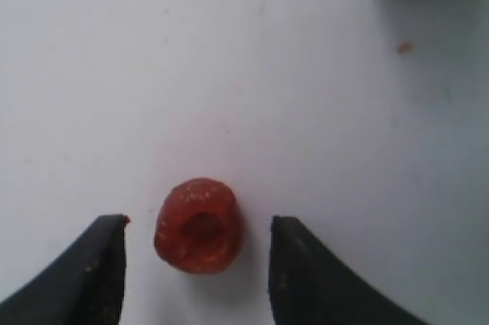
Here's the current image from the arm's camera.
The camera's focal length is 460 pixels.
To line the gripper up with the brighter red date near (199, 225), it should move 0.1 centimetres to the left and 0.4 centimetres up.
